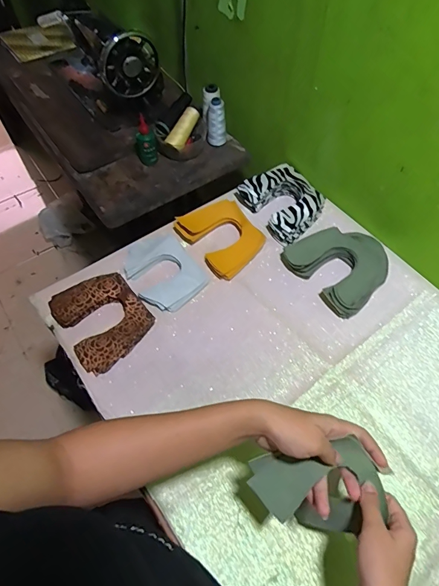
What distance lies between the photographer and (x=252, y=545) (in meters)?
0.53

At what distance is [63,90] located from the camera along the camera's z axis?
1.05 meters

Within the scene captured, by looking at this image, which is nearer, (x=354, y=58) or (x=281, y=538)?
(x=281, y=538)

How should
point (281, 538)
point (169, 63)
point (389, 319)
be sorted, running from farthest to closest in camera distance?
point (169, 63) → point (389, 319) → point (281, 538)

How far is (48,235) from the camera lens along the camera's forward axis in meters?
1.73

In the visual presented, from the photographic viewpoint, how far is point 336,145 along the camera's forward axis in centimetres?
75.7

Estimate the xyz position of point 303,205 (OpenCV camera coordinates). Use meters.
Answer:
(0.172, -0.181, 0.781)

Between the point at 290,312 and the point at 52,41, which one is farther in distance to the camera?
the point at 52,41

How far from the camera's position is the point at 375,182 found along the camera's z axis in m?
0.72

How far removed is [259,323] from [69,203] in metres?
1.25

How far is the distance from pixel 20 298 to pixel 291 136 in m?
1.35

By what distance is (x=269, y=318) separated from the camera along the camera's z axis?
2.304ft

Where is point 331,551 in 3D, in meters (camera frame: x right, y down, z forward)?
(0.152, 0.346, 0.546)

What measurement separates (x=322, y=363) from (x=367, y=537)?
295 millimetres

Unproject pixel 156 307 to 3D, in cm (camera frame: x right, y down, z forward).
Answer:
(-11.2, 2.4, 70.9)

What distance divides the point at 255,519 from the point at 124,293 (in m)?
0.41

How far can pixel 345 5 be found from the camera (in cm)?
56.7

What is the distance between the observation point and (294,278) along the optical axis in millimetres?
741

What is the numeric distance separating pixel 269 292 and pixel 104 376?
31.9 cm

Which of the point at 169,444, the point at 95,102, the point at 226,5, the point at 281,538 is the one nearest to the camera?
the point at 169,444

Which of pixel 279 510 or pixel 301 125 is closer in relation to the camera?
pixel 279 510

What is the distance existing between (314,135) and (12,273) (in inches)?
57.53

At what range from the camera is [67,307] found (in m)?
0.69
